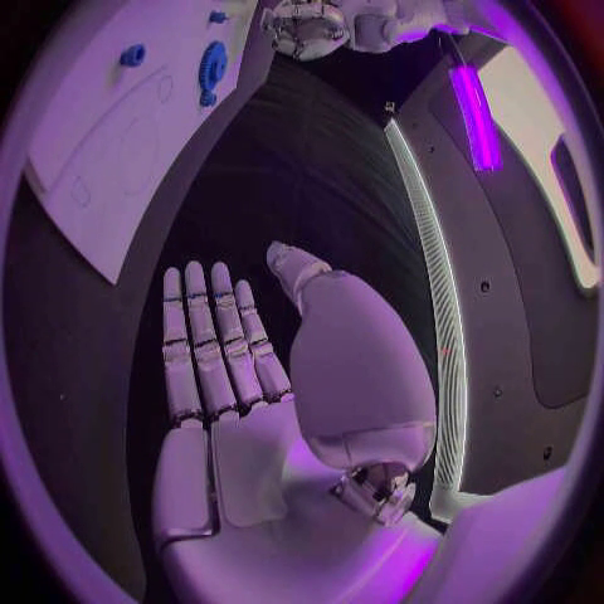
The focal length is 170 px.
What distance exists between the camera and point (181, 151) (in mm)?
169
